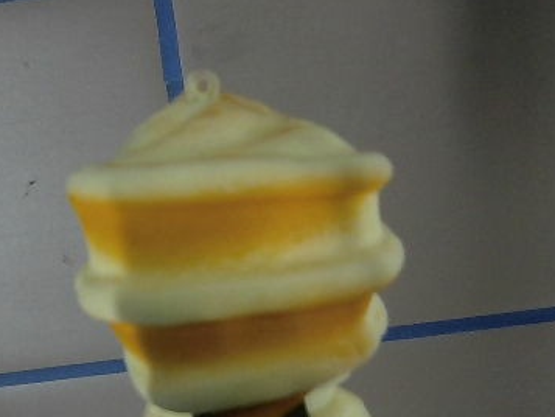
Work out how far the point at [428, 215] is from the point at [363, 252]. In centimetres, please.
32.1cm

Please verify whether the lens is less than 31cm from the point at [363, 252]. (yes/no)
Yes

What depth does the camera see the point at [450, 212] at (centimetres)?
44.4cm

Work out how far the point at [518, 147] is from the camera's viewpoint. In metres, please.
0.433m

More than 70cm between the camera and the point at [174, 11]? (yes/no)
No

